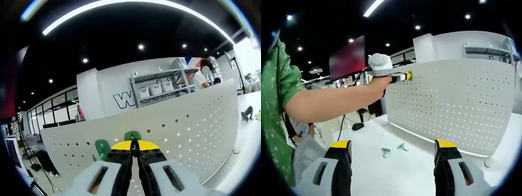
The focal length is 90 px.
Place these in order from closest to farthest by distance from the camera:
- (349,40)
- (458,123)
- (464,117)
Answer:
(464,117)
(458,123)
(349,40)

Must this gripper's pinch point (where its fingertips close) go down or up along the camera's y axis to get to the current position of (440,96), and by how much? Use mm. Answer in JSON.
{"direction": "up", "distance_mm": 74}

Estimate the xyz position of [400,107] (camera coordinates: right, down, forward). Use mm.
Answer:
(44, 38, 495)

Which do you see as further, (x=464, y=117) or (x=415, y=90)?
(x=415, y=90)

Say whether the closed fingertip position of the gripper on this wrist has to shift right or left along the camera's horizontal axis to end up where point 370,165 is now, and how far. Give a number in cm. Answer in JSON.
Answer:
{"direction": "left", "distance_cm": 10.2}

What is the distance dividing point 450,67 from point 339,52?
1.009 meters

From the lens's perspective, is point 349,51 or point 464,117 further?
point 349,51

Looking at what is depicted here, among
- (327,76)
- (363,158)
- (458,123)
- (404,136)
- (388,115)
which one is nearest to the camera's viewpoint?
(458,123)

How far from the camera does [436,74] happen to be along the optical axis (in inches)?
11.37

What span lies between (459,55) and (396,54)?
3.123 m

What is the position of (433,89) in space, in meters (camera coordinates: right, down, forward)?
(0.161, -0.047, 0.316)

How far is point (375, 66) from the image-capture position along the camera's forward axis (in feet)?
0.926

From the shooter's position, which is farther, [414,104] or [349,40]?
[349,40]

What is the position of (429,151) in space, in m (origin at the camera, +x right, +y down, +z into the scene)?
(0.162, 0.222, 0.310)

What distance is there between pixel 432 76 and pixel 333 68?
3.329 feet

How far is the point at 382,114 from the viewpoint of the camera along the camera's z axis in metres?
2.756

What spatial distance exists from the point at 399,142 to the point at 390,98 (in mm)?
278

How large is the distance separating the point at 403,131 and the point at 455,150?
1.508 ft

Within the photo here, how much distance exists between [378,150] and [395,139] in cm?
10.9

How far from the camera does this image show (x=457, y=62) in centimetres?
21.0

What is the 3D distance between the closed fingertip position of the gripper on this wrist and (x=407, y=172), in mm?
227

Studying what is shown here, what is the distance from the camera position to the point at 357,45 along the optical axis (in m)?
0.609

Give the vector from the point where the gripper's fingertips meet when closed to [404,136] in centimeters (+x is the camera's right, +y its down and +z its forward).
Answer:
(5.0, 14.3, 32.4)

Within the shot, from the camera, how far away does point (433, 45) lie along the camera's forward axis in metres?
2.038

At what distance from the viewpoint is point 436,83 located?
298 millimetres

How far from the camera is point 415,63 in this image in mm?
349

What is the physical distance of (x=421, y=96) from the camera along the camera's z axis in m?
0.371
